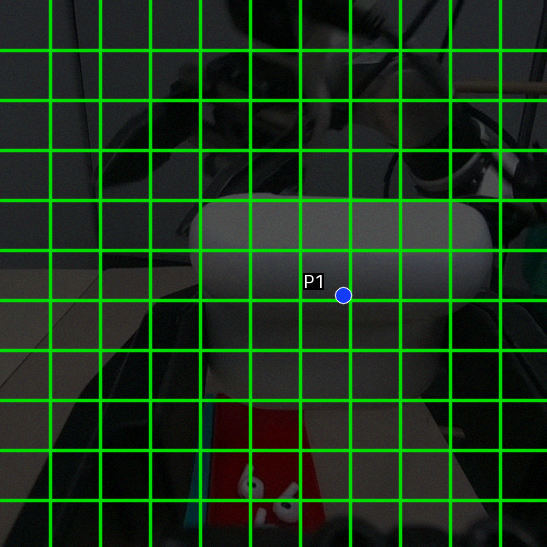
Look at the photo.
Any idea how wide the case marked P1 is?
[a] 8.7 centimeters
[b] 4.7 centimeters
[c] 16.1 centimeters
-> b
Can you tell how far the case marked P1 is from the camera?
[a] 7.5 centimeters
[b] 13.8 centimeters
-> a
